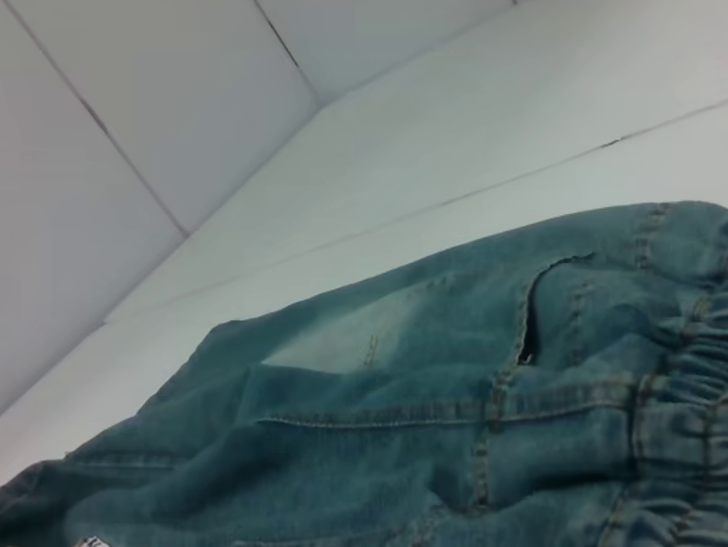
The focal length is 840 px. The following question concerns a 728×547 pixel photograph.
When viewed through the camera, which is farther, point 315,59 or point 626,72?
point 315,59

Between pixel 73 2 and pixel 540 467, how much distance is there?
39.57 inches

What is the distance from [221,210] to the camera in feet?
3.907

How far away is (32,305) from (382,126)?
468 millimetres

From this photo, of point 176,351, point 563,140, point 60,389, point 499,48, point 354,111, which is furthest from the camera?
point 354,111

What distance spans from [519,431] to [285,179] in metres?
0.827

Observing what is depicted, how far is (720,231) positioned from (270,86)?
3.397 feet

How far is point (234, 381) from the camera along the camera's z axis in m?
0.501

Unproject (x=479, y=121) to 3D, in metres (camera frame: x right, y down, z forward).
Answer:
(0.109, -0.144, 0.804)

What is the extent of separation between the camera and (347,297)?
1.938 ft

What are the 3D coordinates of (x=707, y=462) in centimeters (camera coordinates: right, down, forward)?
(10.8, 6.0, 26.8)

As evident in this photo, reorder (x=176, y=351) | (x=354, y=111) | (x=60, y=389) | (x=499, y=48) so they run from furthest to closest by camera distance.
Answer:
(x=354, y=111) > (x=499, y=48) > (x=60, y=389) > (x=176, y=351)

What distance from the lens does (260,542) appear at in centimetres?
39.0

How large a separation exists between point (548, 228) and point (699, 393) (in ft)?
0.676

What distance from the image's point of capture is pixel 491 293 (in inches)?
17.47

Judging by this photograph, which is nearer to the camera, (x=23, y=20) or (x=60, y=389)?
(x=60, y=389)

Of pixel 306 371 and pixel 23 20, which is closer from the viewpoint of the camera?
pixel 306 371

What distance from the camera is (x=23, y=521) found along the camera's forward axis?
0.532m

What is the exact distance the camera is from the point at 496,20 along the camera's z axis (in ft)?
3.811

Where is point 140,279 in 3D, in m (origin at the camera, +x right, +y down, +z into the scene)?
(-0.292, 0.007, 1.108)

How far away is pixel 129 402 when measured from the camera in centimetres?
70.8

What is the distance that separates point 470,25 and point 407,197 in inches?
21.44

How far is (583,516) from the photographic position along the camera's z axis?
0.901ft
